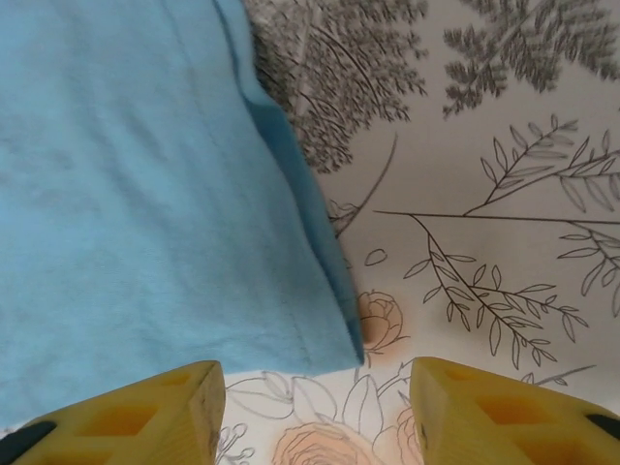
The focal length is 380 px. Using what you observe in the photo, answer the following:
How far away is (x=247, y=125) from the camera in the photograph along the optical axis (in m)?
0.12

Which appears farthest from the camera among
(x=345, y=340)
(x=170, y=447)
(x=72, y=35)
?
(x=72, y=35)

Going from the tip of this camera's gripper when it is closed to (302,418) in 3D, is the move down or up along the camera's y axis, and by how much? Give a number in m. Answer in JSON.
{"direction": "down", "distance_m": 0.026}

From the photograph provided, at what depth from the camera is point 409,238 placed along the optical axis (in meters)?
0.11

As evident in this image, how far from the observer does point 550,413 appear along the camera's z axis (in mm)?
64

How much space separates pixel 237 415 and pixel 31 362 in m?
0.11

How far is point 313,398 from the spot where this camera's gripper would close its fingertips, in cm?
3.4

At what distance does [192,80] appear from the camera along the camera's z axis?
0.13 meters

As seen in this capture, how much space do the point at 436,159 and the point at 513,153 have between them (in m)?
0.02

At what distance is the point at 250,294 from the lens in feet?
0.41

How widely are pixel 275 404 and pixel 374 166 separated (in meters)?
0.09

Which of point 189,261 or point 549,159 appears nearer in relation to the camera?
point 549,159

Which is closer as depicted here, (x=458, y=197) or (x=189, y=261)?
(x=458, y=197)

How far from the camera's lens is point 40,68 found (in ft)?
0.49

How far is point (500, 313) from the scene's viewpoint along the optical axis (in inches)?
3.97

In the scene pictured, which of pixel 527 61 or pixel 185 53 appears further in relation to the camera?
pixel 185 53

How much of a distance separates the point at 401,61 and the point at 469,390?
84 millimetres

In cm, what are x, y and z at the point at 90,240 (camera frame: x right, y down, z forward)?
(-8.9, 0.3, 14.9)

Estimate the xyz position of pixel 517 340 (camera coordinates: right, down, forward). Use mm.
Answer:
(55, 29, 100)

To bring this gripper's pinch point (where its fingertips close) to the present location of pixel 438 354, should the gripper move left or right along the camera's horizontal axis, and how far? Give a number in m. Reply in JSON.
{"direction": "right", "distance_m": 0.035}

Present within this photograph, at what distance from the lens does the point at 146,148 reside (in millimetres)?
136

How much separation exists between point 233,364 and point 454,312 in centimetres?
7.5

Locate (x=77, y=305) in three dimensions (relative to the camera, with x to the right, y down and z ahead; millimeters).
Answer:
(-98, 30, 155)

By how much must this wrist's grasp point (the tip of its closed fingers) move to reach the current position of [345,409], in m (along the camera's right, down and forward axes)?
(0.009, 0.020, 0.025)

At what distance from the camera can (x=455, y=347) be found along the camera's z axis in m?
0.10

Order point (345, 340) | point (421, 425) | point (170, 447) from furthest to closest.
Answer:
point (345, 340) → point (421, 425) → point (170, 447)

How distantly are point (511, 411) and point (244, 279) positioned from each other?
84 millimetres
